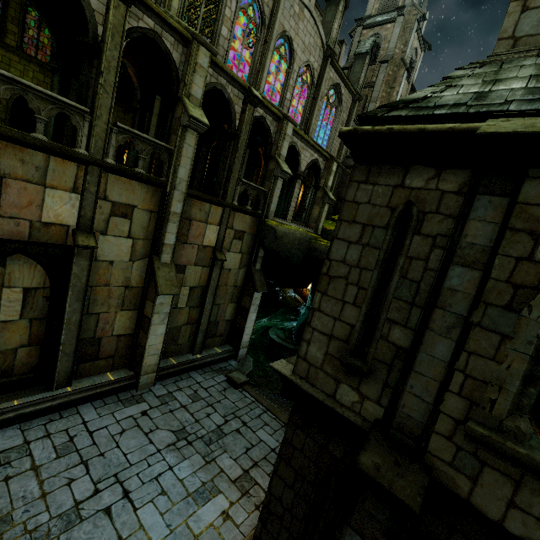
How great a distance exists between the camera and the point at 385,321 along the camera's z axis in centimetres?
398

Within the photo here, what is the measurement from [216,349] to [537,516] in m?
14.3

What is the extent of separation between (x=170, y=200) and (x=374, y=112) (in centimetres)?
870

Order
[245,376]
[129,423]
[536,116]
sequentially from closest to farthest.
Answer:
[536,116] < [129,423] < [245,376]

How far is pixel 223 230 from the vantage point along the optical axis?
13.9m

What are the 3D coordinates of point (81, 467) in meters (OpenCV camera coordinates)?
(-5.49, 5.76, 7.86)

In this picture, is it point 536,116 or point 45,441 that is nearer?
point 536,116

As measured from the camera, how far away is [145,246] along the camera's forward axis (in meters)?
11.0

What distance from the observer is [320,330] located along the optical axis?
4609 mm

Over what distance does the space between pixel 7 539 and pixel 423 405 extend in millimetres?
9182

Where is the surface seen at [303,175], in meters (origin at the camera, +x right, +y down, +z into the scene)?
(2.23, -6.30, 18.08)

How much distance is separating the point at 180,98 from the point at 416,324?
11.3m

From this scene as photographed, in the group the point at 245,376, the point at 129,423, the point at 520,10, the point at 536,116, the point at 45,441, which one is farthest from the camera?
the point at 245,376

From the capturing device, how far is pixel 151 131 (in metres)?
12.3

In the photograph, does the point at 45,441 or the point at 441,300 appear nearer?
the point at 441,300

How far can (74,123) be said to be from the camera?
26.9 feet

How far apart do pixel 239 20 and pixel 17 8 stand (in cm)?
1736

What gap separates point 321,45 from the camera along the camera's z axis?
20.0 meters

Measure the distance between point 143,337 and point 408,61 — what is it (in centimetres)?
3483

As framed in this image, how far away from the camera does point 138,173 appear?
985 centimetres

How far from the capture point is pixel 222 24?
13.9 meters

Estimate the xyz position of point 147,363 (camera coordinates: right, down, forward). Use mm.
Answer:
(-5215, 3960, 11469)

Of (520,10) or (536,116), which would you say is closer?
(536,116)
